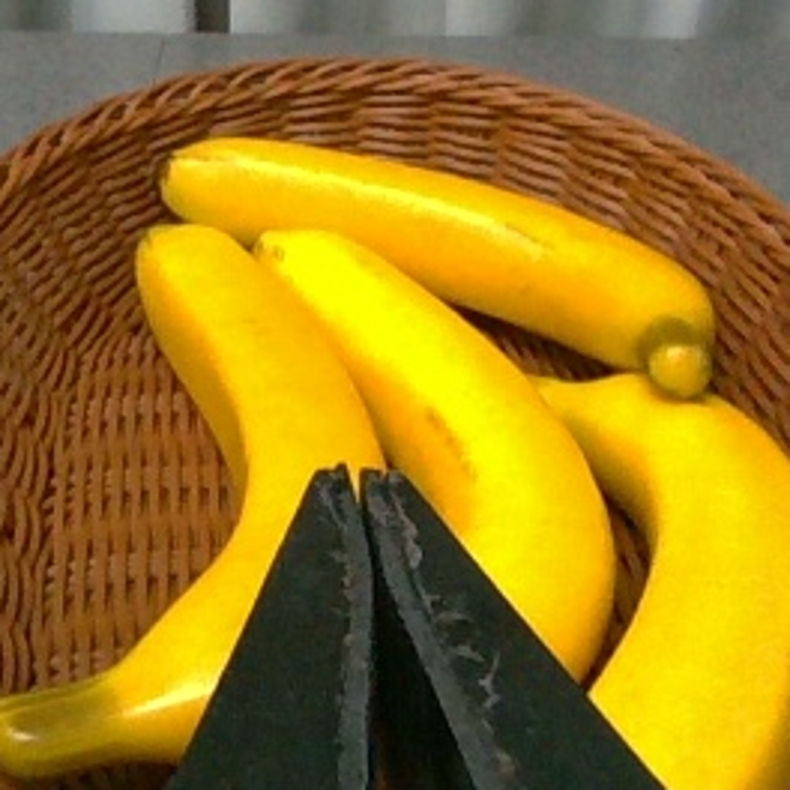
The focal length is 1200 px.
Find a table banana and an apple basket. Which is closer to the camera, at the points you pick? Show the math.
Table banana: pixel (513, 258), depth ≈ 36.6 cm
Apple basket: pixel (22, 498), depth ≈ 31.7 cm
Compare the depths: 31.7 < 36.6
Answer: apple basket
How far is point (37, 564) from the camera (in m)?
0.31
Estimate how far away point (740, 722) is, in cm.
22.2
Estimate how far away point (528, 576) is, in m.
0.26
